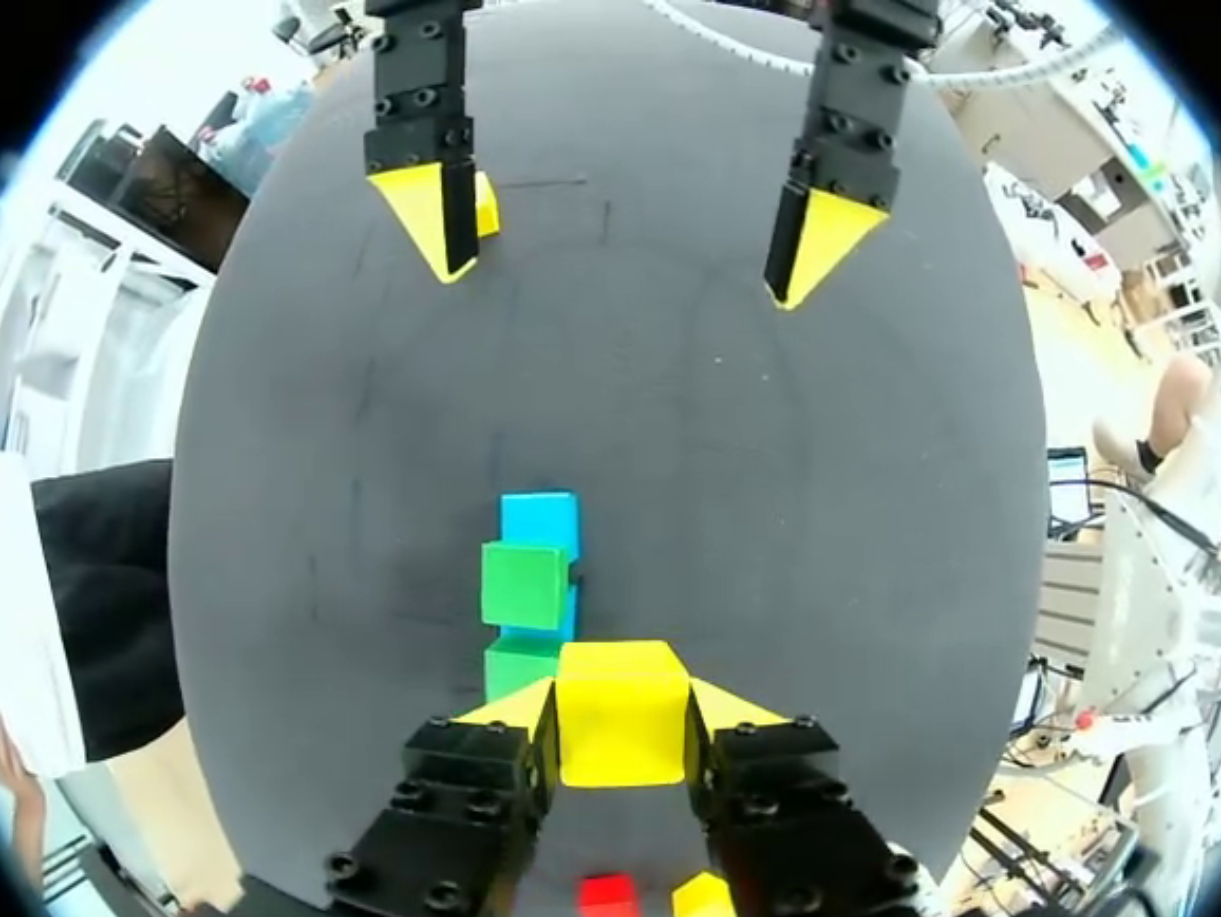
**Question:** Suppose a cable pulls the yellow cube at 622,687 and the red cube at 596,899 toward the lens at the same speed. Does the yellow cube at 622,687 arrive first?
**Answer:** yes

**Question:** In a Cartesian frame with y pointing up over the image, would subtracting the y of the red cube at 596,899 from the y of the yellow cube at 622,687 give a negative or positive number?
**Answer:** positive

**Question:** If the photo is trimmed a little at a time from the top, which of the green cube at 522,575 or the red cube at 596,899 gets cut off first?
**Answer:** the green cube

